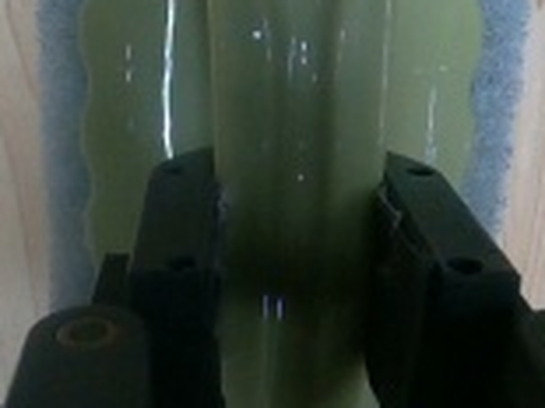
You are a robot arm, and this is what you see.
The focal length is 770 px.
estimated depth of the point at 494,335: 0.079 m
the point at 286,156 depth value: 0.094 m
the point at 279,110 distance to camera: 0.093 m
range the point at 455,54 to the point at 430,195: 0.034 m
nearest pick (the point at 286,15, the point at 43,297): the point at 286,15
